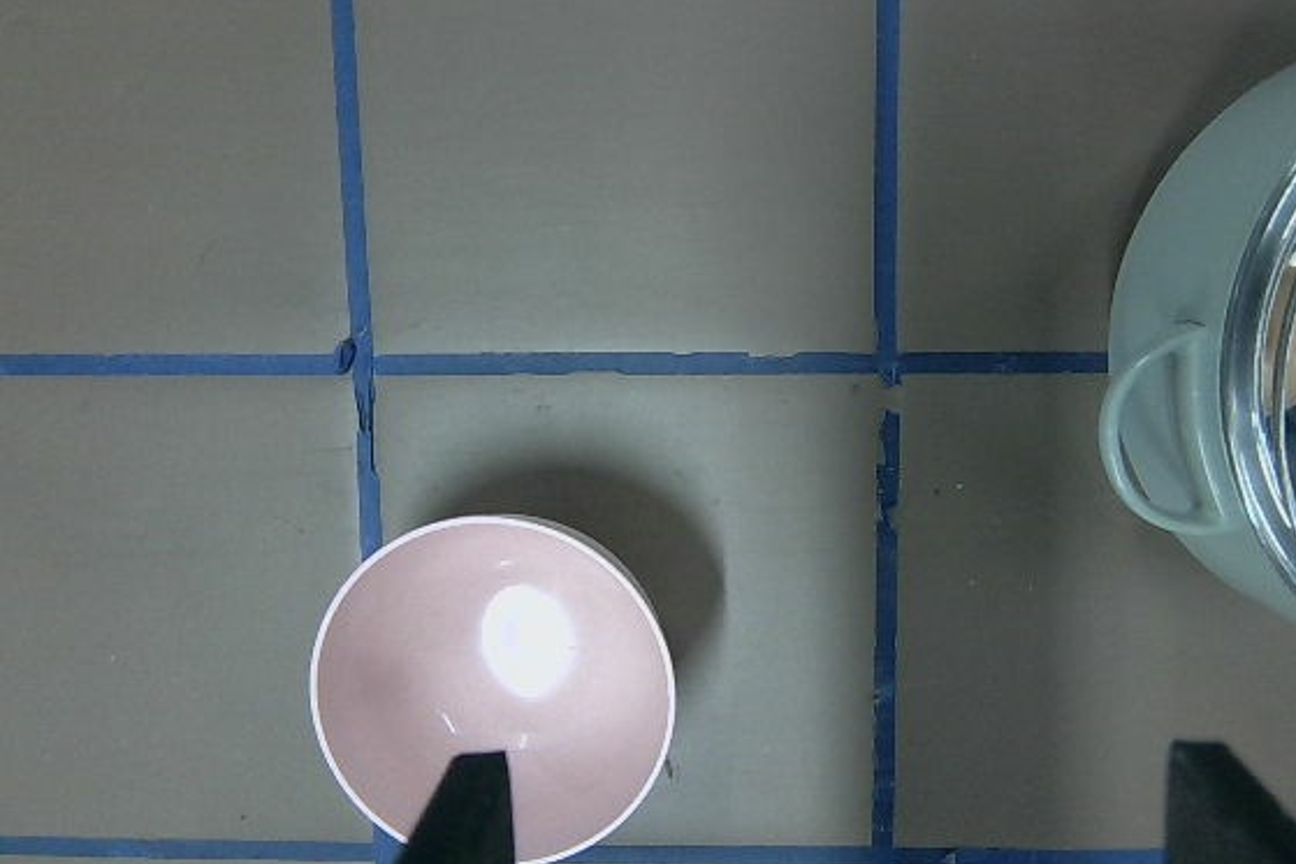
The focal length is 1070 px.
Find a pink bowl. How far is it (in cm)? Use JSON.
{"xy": [506, 635], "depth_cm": 49.8}
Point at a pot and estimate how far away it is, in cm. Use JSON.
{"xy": [1260, 455], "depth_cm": 35.4}
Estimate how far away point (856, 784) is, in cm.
51.0
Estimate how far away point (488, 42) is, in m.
0.474
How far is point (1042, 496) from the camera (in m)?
0.492
